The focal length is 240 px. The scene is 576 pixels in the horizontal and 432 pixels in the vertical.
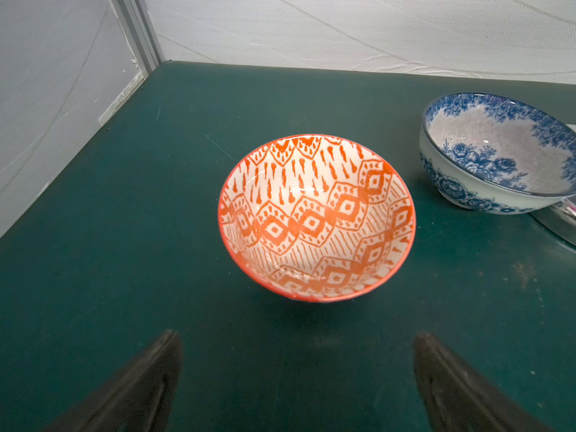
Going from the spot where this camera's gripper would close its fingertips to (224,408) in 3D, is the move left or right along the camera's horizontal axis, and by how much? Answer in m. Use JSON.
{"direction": "left", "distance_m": 0.038}

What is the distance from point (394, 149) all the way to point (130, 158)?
282 millimetres

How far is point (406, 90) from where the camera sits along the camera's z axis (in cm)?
33.3

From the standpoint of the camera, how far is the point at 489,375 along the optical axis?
0.449 ft

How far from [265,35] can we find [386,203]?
1.106ft

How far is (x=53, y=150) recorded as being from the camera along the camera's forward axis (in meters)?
0.277

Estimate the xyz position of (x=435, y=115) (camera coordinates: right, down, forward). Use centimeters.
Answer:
(13.2, -8.4, 20.7)

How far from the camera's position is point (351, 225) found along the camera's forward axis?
0.181m

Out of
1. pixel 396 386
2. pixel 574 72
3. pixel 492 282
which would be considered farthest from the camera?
pixel 574 72

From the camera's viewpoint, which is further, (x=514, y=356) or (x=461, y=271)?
(x=461, y=271)

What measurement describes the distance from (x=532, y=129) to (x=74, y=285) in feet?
1.241

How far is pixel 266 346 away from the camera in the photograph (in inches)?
5.87

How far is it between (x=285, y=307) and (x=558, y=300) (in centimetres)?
18.9

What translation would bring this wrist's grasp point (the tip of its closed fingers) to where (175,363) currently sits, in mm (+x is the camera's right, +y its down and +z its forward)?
(-48, 6, 1)

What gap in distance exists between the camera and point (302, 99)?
0.319 m

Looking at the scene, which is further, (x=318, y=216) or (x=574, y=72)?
(x=574, y=72)

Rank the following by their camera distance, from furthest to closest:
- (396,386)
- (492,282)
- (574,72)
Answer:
(574,72)
(492,282)
(396,386)

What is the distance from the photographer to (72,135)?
11.71 inches

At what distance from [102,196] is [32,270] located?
0.072 metres

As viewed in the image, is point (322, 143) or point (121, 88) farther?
point (121, 88)

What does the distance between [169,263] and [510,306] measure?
9.55 inches

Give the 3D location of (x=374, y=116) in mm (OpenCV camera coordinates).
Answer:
(108, -115, 293)

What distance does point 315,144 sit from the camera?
0.612 feet

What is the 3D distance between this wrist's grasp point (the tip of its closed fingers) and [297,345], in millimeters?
58

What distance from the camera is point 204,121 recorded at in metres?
0.295

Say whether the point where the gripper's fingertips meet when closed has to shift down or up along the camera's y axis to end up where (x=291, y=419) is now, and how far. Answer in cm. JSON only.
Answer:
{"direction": "down", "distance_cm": 5.2}

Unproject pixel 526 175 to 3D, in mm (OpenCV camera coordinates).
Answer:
(196, -31, 189)
